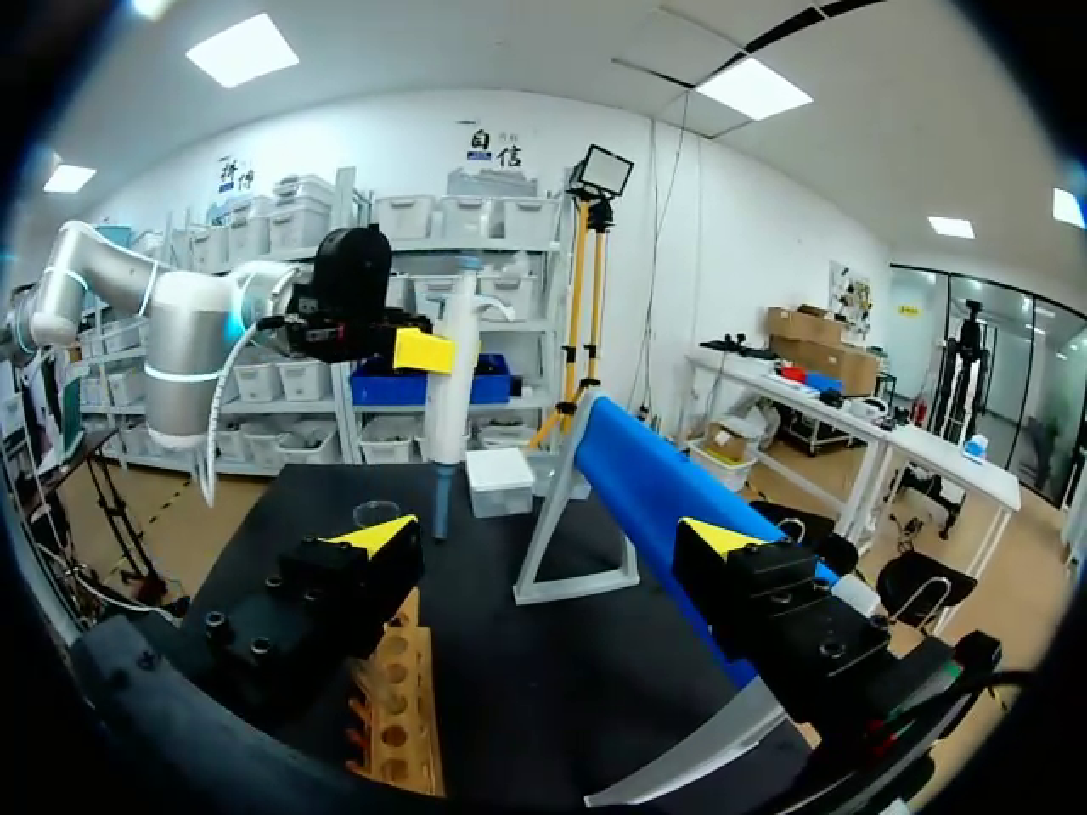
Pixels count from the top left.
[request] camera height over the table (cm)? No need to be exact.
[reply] It's 36cm up.
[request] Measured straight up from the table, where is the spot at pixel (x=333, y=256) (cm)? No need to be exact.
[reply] Its height is 39cm.
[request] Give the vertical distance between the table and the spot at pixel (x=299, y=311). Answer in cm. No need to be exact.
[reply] It's 35cm up.
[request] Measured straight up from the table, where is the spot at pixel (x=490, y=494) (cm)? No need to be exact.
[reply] It's 5cm up.
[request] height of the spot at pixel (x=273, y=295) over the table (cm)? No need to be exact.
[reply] Its height is 37cm.
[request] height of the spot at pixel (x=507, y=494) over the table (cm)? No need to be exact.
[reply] Its height is 4cm.
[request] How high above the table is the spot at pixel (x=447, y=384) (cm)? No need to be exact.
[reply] It's 30cm up.
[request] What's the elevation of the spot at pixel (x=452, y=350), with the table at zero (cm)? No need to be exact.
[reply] Its height is 32cm.
